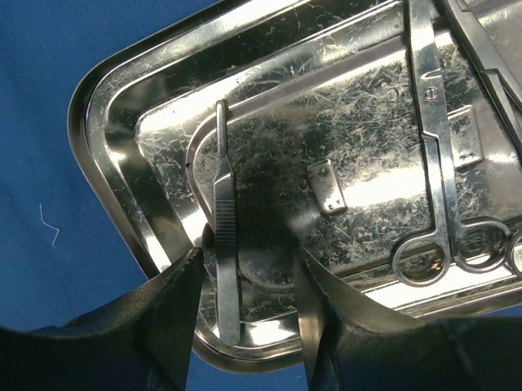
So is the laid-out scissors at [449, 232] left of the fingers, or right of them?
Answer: right
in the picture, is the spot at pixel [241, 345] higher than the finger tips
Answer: no
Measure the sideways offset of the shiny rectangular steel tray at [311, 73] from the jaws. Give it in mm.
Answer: right 25 mm
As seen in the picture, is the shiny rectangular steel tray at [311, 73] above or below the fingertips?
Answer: above
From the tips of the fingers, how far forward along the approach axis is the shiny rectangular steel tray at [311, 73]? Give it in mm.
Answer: 34 mm
